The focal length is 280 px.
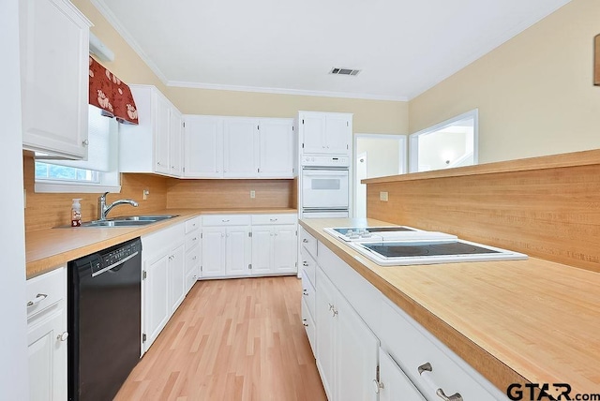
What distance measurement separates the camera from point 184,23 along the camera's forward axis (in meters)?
2.62

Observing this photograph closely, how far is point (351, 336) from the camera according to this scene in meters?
1.01

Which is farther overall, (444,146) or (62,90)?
(444,146)

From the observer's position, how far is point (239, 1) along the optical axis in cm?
233

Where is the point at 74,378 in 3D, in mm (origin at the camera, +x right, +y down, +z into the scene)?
(-917, 722, 1120)

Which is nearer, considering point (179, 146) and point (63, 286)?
point (63, 286)

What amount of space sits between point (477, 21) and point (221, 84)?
3159 mm

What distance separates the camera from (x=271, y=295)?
3.03 m

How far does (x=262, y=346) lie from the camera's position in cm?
203

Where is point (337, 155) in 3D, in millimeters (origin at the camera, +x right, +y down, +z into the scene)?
(515, -619, 3832)

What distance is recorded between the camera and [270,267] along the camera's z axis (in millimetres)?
3633

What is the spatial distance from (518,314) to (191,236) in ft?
9.88

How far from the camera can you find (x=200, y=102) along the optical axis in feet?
13.1

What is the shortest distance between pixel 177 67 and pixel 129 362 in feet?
10.7

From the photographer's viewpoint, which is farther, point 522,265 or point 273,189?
point 273,189

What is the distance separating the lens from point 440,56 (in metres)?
3.34

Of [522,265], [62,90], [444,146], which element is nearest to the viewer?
[522,265]

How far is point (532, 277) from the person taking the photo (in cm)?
71

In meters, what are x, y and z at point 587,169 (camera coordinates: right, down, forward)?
(0.81, -0.09, 0.78)

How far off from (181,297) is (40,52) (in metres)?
2.13

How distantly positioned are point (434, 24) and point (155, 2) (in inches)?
101

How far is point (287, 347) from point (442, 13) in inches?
124

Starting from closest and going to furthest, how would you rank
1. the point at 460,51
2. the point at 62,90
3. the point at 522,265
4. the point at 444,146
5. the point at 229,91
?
the point at 522,265 < the point at 62,90 < the point at 460,51 < the point at 229,91 < the point at 444,146
